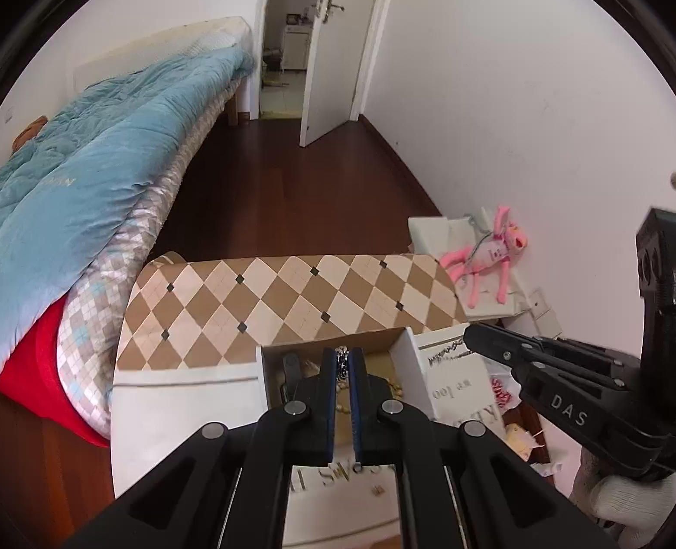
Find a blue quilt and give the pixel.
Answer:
(100,164)

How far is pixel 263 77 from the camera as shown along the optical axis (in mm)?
3022

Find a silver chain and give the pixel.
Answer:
(342,368)

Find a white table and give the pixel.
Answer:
(178, 407)

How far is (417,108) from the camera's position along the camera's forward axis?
1266mm

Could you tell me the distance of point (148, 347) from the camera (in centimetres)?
30.5

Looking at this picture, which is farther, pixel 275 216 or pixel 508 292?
pixel 275 216

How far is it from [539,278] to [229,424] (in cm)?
92.6

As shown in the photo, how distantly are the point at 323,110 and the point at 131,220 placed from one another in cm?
157.0

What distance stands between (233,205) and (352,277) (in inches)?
38.29

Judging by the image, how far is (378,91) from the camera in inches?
66.36

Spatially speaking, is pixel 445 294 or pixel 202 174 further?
pixel 202 174

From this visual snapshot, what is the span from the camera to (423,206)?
137.5 centimetres

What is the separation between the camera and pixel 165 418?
25.2cm

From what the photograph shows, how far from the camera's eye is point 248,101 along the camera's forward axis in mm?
1747

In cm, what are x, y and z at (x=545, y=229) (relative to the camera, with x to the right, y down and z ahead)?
(66.4, -15.3, 65.4)

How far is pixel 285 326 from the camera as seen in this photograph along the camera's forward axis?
0.366 m

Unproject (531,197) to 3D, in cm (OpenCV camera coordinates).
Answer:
(64.3, -26.4, 69.3)

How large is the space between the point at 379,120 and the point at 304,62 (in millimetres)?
3260

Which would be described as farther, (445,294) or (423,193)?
(423,193)

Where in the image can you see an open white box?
(410, 359)
